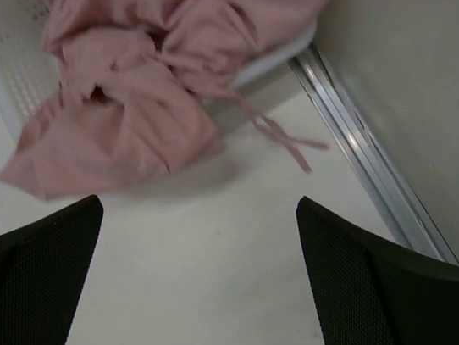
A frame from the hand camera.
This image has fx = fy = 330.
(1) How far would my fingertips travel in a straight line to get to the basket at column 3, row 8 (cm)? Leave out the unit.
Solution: 43
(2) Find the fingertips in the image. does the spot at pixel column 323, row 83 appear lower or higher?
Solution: higher
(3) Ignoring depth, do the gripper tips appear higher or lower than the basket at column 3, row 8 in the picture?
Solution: lower
